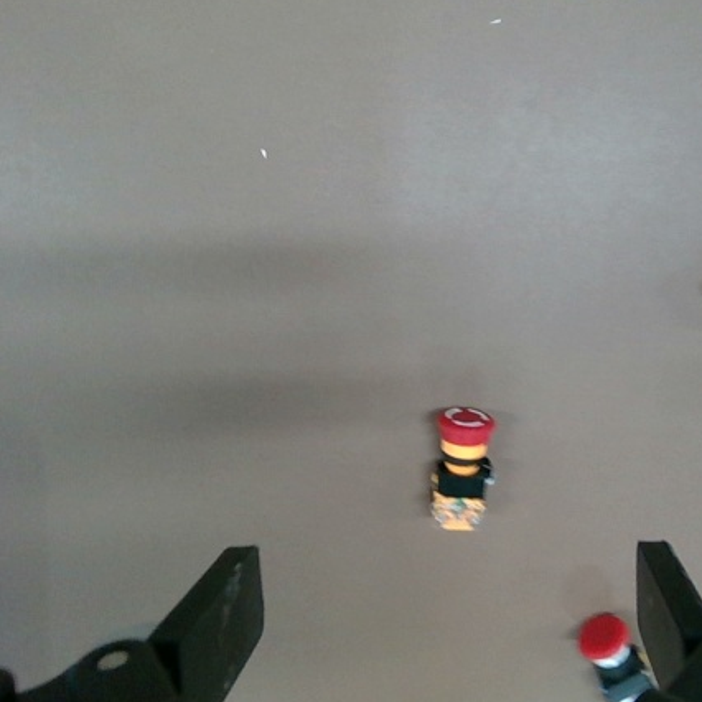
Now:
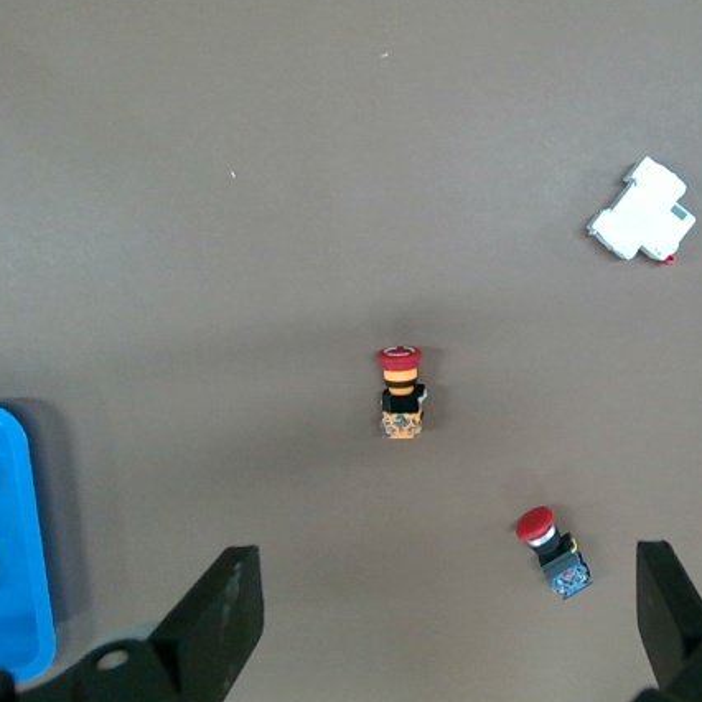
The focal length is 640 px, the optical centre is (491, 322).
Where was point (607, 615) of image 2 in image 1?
out of view
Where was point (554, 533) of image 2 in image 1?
[627, 654]
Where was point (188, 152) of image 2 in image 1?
[202, 115]
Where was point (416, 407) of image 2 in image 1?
[479, 492]
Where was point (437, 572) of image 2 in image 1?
[470, 684]
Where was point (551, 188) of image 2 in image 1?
[680, 228]
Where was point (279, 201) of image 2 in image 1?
[324, 200]
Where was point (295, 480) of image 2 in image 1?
[302, 566]
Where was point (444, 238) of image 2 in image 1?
[538, 274]
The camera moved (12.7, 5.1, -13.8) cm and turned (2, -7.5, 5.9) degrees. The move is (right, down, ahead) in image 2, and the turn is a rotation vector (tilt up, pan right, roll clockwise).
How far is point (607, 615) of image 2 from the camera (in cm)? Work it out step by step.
Match in image 1: out of view, so can't triangulate
Depth ≈ 61.2 cm
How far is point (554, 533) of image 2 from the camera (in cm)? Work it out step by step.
Match in image 1: (627, 654)
Lens distortion: small
Corrected for the turn = (627, 654) rotated by (-2, 7.5, -5.9) degrees = (758, 676)
Shift in x = 758 − 554 = 204 px
Pixels from centre = 758 − 491 = 267 px
Depth = (focal length × move right − pixels from centre × move ahead) ÷ shift = (640 × 12.7 − 267 × (-13.8)) ÷ 204 = (8128 − (-3684.6)) ÷ 204 = 11812.6 ÷ 204 = 57.9 cm
